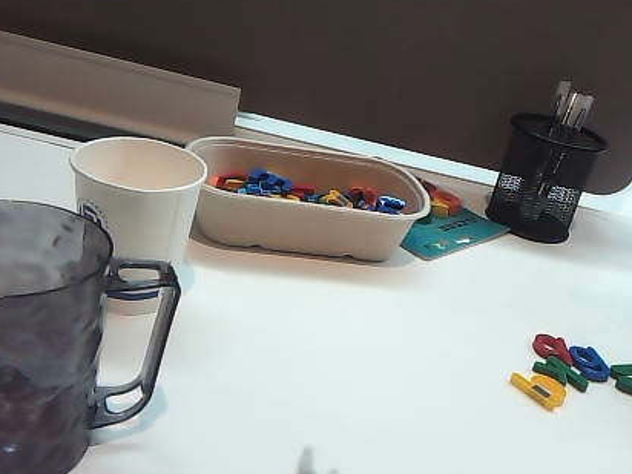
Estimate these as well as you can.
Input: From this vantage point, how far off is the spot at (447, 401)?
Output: About 15.8 in from the camera.
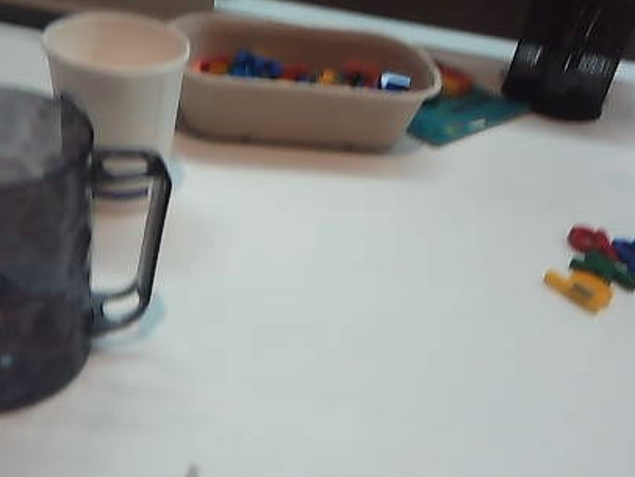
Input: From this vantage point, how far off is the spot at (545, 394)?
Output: About 12.8 in from the camera.
